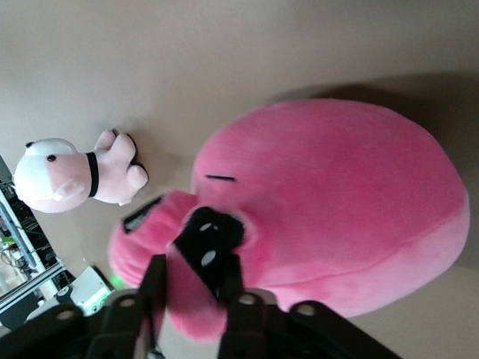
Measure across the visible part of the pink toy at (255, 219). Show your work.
Real size: about 20.0 cm
Endpoints: (111, 244), (462, 185)
Size in the image = sqrt((462 - 111)^2 + (244 - 185)^2) = 356 px
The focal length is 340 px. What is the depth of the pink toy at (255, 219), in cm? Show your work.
Depth = focal length * real size / size in the image = 340 * 20.0 / 356 = 19.1 cm
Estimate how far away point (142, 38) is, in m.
0.417
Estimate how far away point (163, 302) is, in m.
0.148
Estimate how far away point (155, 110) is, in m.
0.471
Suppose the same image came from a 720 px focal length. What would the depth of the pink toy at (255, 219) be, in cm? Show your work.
Depth = focal length * real size / size in the image = 720 * 20.0 / 356 = 40.4 cm
